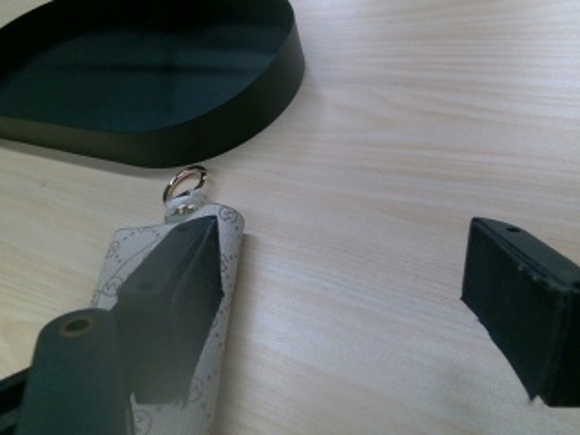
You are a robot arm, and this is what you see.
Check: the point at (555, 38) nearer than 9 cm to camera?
nope
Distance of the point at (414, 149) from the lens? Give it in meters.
approximately 0.198 m
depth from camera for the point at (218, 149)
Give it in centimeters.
approximately 23.0 cm
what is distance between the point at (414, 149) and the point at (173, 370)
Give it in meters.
approximately 0.163 m
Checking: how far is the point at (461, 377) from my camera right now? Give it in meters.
approximately 0.135 m
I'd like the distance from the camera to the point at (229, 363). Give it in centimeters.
approximately 16.0 cm
